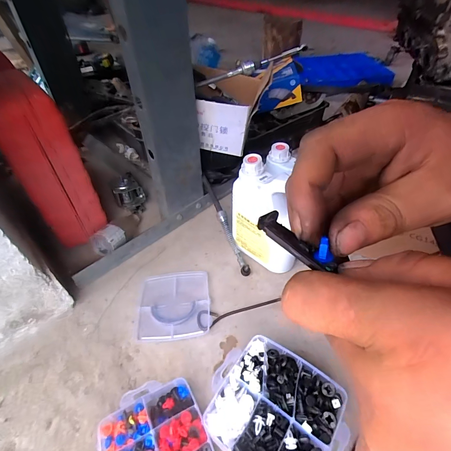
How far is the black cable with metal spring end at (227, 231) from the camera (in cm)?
70.8
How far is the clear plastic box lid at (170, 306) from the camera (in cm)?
61.7
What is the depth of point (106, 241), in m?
0.67
